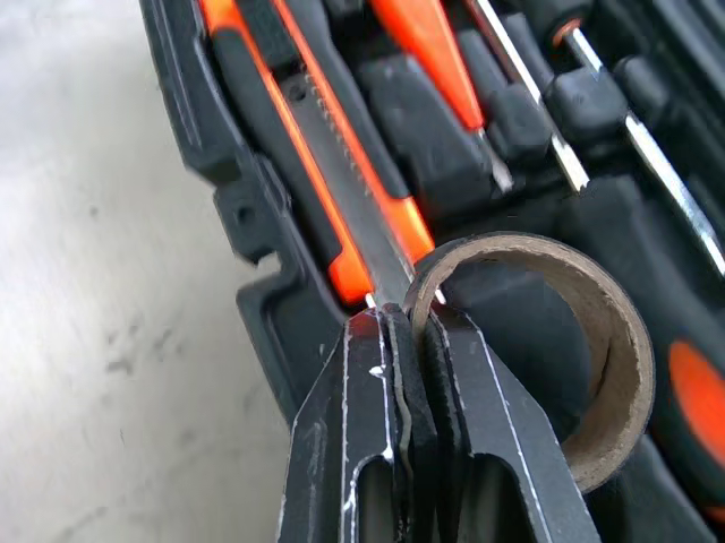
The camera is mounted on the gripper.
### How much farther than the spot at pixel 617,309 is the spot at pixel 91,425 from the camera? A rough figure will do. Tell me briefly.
Close to 54 millimeters.

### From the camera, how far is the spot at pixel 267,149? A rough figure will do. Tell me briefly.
Close to 127 millimeters.

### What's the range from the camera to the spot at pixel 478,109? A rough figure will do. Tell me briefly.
Roughly 131 millimeters from the viewpoint.

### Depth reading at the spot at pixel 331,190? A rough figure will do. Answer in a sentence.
I'd estimate 125 millimeters.

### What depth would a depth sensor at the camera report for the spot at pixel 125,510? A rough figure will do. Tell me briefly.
Somewhere near 132 millimeters.

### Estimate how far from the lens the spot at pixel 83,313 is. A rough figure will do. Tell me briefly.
Approximately 146 millimeters.

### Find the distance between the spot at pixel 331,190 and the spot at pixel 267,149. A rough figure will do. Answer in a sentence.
My estimate is 22 millimeters.

